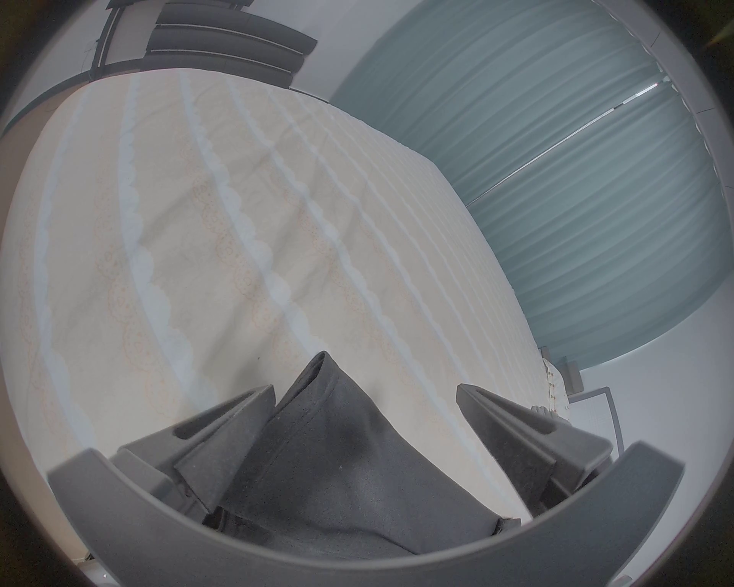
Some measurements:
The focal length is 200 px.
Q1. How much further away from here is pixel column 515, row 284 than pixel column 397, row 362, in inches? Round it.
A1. Close to 43 inches.

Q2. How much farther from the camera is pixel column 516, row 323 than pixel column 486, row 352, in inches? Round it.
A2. The gap is 14 inches.

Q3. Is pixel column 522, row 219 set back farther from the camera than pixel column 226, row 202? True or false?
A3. True.

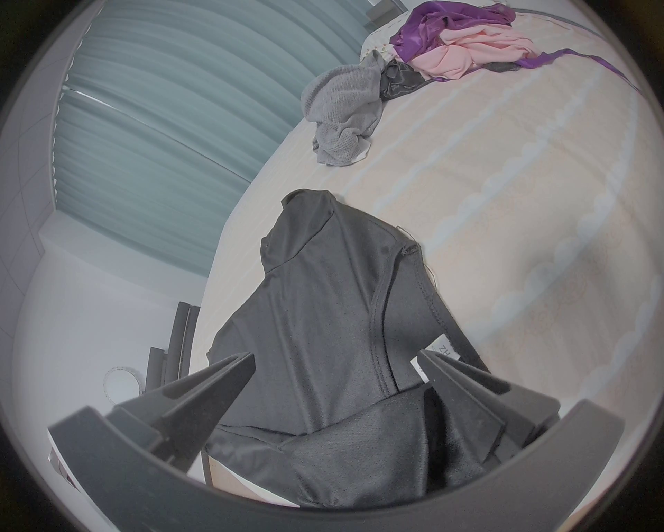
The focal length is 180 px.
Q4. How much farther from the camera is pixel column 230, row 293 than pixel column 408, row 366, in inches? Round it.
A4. The gap is 15 inches.

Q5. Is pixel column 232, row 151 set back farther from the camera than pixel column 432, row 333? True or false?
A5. True.

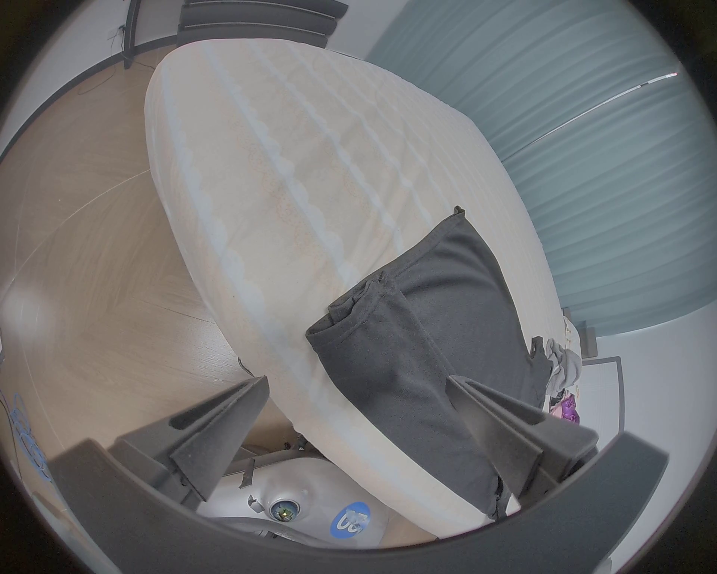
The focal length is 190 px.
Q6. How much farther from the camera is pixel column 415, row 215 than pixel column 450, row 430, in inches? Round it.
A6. The gap is 2 inches.

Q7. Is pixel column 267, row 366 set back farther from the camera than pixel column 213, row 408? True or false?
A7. True.

